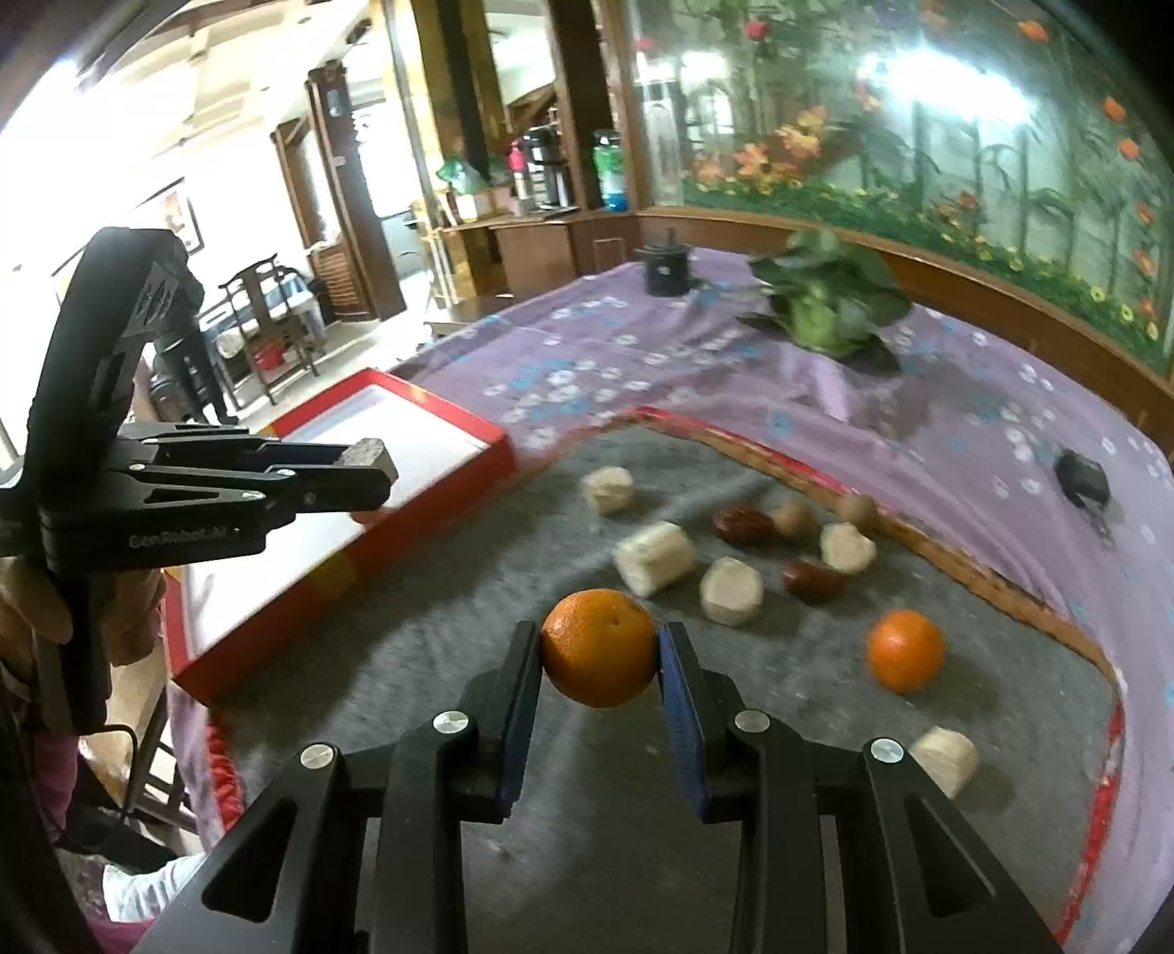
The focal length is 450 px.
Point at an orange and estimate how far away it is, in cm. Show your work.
Location: (596, 637)
Edges: (599, 589), (599, 707)
Apparent size = 707 - 589 = 118 px
Actual size ≈ 3.2 cm
Distance = focal length × actual size / apparent size = 450 × 3.2 / 118 = 12.2 cm
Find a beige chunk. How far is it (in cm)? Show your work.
Location: (658, 555)
Edges: (622, 576), (687, 538)
Apparent size = √((687 - 622)² + (576 - 538)²) = 75 px
Actual size ≈ 3.5 cm
Distance = focal length × actual size / apparent size = 450 × 3.5 / 75 = 21.0 cm
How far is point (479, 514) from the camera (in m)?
0.264
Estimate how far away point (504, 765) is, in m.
0.068
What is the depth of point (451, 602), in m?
0.220
